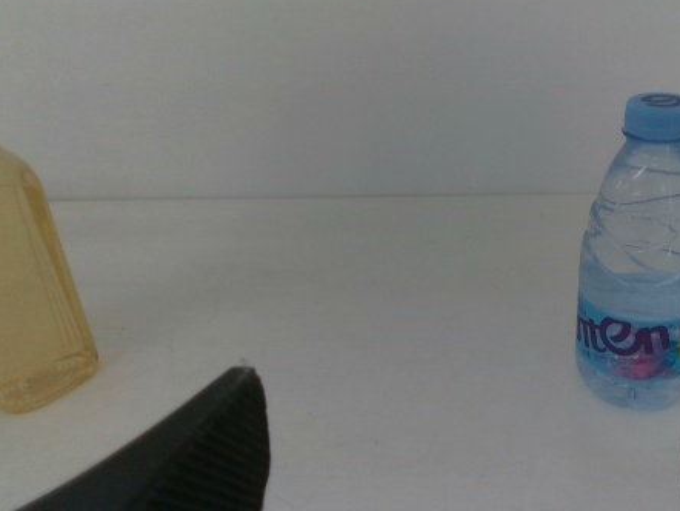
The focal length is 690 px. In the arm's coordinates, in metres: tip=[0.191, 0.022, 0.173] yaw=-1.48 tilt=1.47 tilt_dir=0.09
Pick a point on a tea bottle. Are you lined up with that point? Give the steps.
Tea bottle: pixel (13, 279)
Spot straight below the gripper: below the image
Offset right in the image ≈ -0.232 m
Offset up in the image ≈ 0.225 m
Image right, in the arm's axes = (cos(yaw), sin(yaw)) = (cos(-1.48), sin(-1.48)) = (0.091, -0.996)
Image up, in the arm's axes = (-sin(yaw), cos(yaw)) = (0.996, 0.091)
Move = offset right · image right + offset up · image up = -0.232 · (0.091, -0.996) + 0.225 · (0.996, 0.091) = (0.203, 0.252) m
New position = tip + move = (0.191, 0.022) + (0.203, 0.252) = (0.394, 0.274) m
Length of the move = √(0.203² + 0.252²) = 0.324 m
Lined up (within 0.02 m)? 0.324 ≥ 0.02, so no
